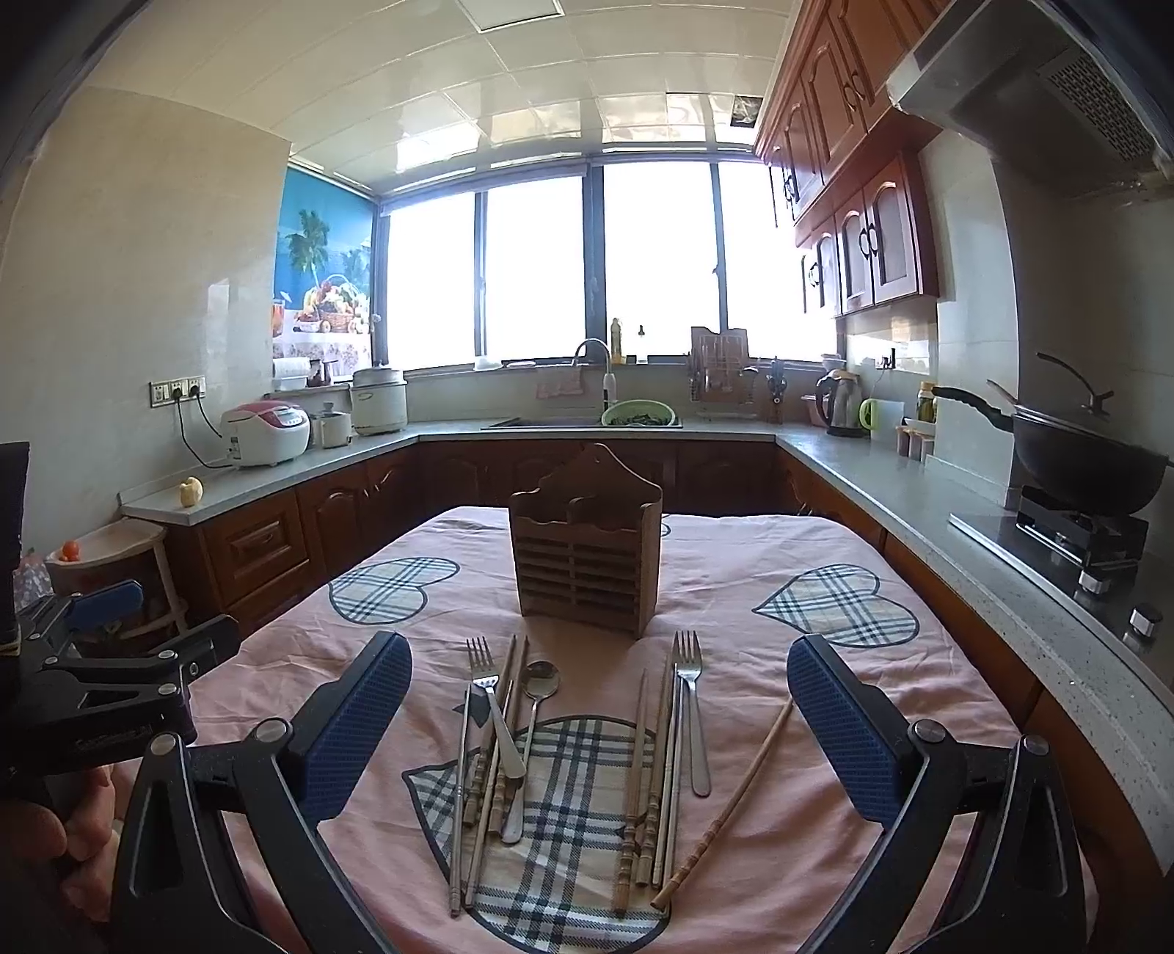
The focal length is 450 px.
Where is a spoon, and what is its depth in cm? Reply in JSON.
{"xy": [541, 679], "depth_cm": 36.6}
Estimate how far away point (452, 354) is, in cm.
244.3
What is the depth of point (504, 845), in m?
0.216
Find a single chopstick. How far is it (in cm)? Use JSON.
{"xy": [727, 800], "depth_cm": 24.6}
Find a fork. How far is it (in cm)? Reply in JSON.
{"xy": [496, 709], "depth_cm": 34.0}
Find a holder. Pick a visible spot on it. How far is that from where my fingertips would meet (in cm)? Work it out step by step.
Where the fingertips would meet: pixel (598, 627), depth: about 12.9 cm
Holder: pixel (584, 555), depth: about 45.3 cm
Ahead = object depth - fingertip depth = 45.3 - 12.9 = 32.4 cm
Right of the fingertips: about -1.2 cm
Down from the fingertips: about 1.6 cm
Distance = sqrt(ahead^2 + right^2 + down^2) = sqrt(32.4^2 + (-1.2)^2 + 1.6^2) = 32.5 cm
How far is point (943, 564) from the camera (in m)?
0.462
